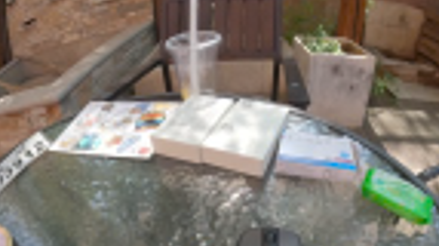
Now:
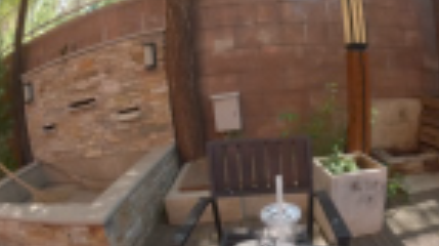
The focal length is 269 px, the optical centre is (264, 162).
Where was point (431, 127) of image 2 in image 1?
[431, 40]
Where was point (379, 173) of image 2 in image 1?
[365, 61]
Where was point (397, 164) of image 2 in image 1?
[389, 66]
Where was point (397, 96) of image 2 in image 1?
[400, 1]
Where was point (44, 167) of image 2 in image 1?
[23, 63]
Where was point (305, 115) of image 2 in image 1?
[296, 0]
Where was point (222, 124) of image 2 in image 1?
hidden
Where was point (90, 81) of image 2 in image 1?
out of view
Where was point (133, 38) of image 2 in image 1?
out of view
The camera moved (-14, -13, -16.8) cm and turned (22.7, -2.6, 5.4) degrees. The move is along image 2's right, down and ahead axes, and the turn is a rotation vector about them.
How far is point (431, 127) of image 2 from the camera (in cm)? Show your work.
Same point in image 1: (431, 40)
Lens distortion: too large to triangulate
Estimated depth ≈ 307.3 cm
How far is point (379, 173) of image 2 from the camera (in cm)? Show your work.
Same point in image 1: (365, 61)
Lens distortion: too large to triangulate
Estimated depth ≈ 172.6 cm
